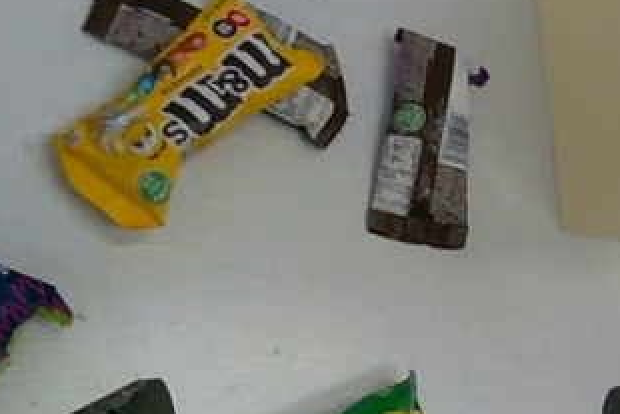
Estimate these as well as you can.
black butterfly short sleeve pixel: not in the image
